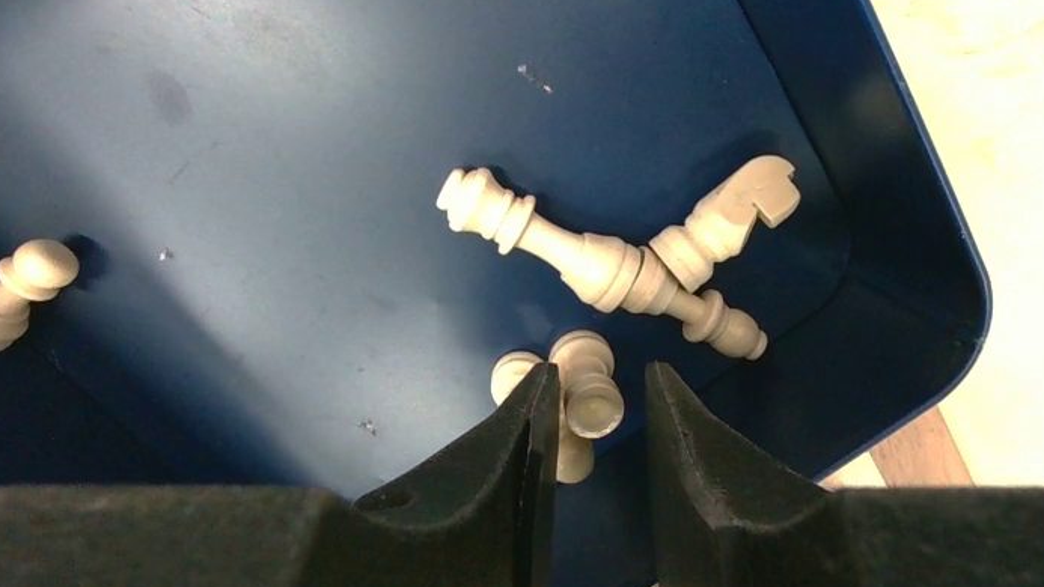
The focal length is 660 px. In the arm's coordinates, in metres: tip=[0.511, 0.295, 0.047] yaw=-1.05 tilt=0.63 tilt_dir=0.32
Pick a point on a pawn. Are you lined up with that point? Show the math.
Pawn: pixel (39, 268)
Spot straight below the gripper: (590, 342)
Gap right in the image ≈ -0.118 m
Gap up in the image ≈ 0.025 m
Image right, in the arm's axes = (cos(yaw), sin(yaw)) = (cos(-1.05), sin(-1.05)) = (0.498, -0.867)
Image up, in the arm's axes = (-sin(yaw), cos(yaw)) = (0.867, 0.498)
Move = gap right × image right + gap up × image up = -0.118 × (0.498, -0.867) + 0.025 × (0.867, 0.498) = (-0.037, 0.115) m
Target = tip + move = (0.511, 0.295) + (-0.037, 0.115) = (0.474, 0.410) m
Distance to move = √((-0.037)² + 0.115²) = 0.121 m
Lined up (within 0.02 m)? 0.121 ≥ 0.02, so no
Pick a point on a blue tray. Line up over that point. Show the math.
Blue tray: pixel (243, 85)
Spot straight below the gripper: (590, 342)
Gap right in the image ≈ -0.077 m
Gap up in the image ≈ 0.064 m
Image right, in the arm's axes = (cos(yaw), sin(yaw)) = (cos(-1.05), sin(-1.05)) = (0.498, -0.867)
Image up, in the arm's axes = (-sin(yaw), cos(yaw)) = (0.867, 0.498)
Move = gap right × image right + gap up × image up = -0.077 × (0.498, -0.867) + 0.064 × (0.867, 0.498) = (0.017, 0.099) m
Target = tip + move = (0.511, 0.295) + (0.017, 0.099) = (0.528, 0.394) m
Distance to move = √(0.017² + 0.099²) = 0.100 m
Lined up before the move (within 0.02 m)? 0.100 ≥ 0.02, so no
